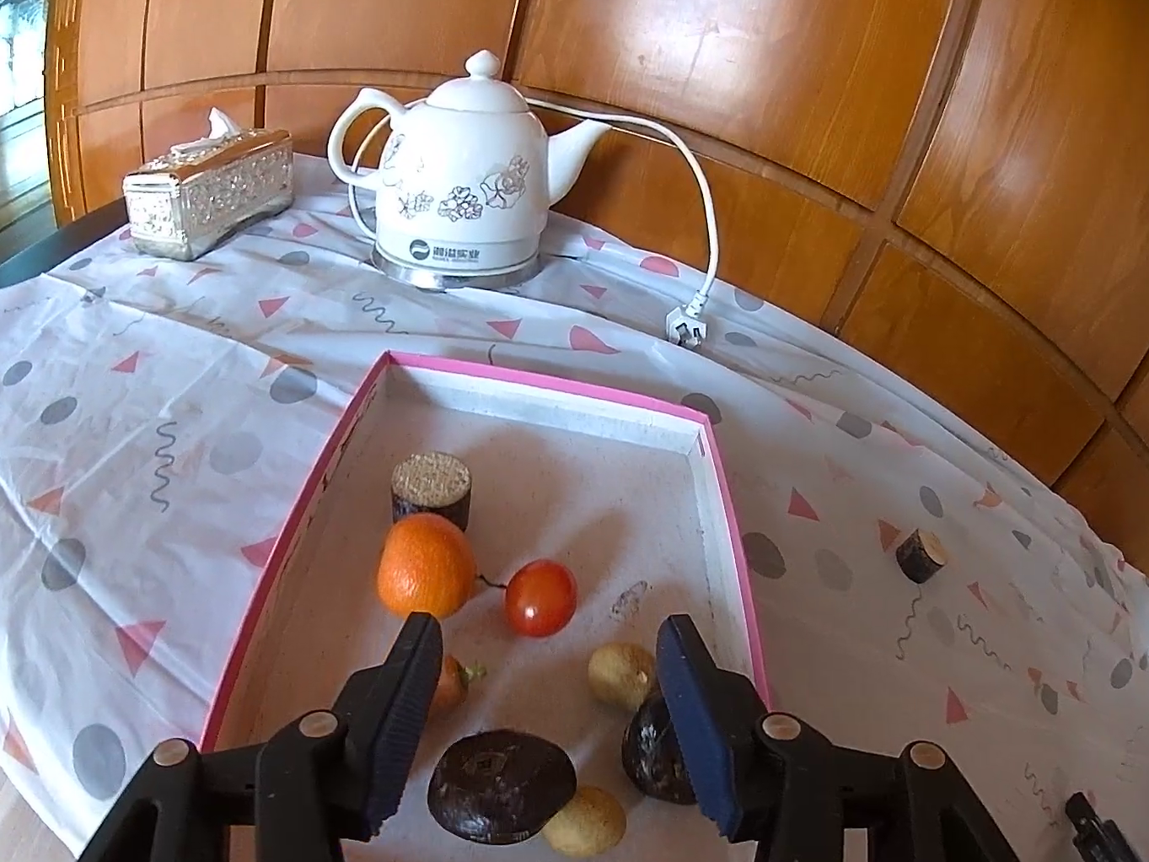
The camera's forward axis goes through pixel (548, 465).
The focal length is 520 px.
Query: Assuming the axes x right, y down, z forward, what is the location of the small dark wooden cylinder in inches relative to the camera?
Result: (9.8, 1.8, 10.9)
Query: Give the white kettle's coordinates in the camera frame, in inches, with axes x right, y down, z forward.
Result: (-2.5, -8.9, 13.0)
